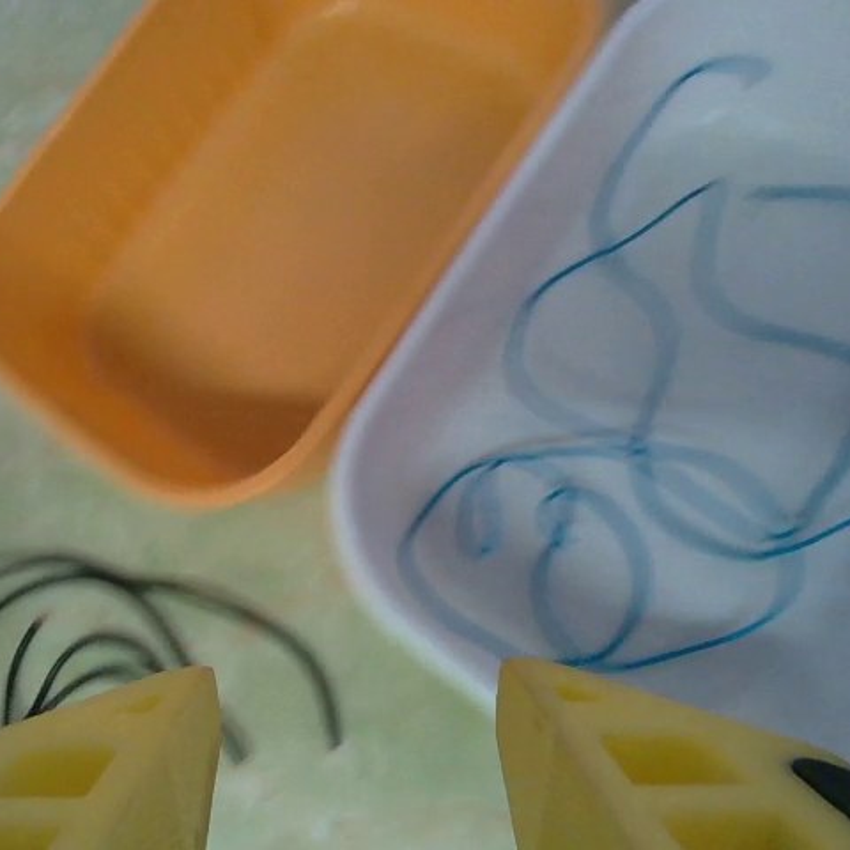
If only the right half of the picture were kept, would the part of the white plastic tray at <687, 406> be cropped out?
no
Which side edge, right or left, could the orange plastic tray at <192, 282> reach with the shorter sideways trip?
left
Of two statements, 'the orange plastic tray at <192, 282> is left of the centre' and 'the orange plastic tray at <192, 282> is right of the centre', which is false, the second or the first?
the second
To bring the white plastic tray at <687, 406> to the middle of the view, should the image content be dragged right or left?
left
